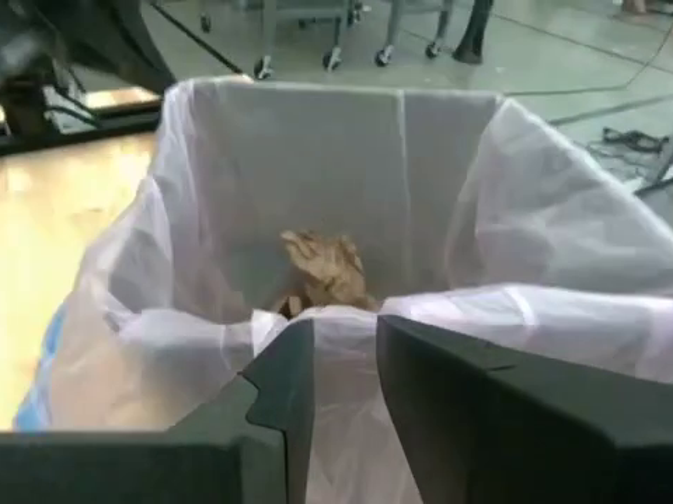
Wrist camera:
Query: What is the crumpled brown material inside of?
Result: The crumpled brown material is inside a bin lined with a translucent white plastic bag.
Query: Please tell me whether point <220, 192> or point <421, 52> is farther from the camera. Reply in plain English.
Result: Point <421, 52>, it's more distant.
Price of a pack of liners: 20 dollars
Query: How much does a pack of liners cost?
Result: A pack of liners costs 20 dollars.
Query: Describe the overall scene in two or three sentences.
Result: A dark two-fingered gripper is held over an open bin lined with a translucent white plastic bag. Some crumpled brown material that looks like paper lies inside. Behind it are a pale, shiny floor, some legs on caster wheels and a few dark cables.
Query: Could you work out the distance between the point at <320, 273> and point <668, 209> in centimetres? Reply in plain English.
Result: Just about 264.0 cm.
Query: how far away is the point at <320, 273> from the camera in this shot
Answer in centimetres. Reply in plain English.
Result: About 27.8 cm.
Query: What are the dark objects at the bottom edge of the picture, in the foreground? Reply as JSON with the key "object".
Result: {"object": "gripper fingers"}
